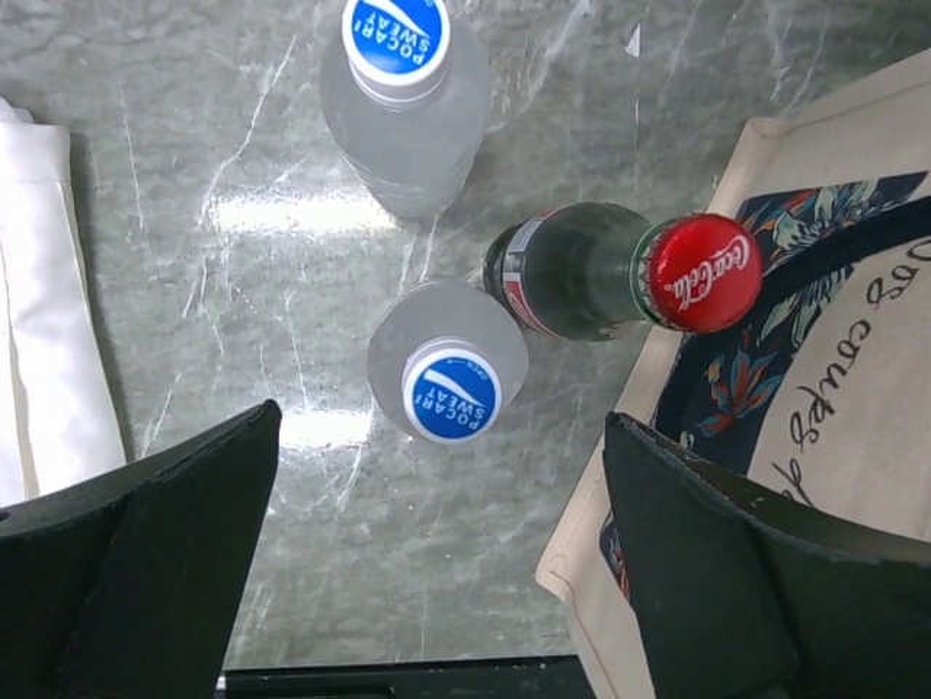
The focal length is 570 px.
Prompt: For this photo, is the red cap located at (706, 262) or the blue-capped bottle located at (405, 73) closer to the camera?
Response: The red cap

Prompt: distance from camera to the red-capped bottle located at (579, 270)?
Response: ~18.0 cm

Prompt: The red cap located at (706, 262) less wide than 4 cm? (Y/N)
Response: Y

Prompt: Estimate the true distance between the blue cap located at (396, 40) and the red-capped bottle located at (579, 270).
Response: ~8.5 cm

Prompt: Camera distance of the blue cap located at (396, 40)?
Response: ~15.3 cm

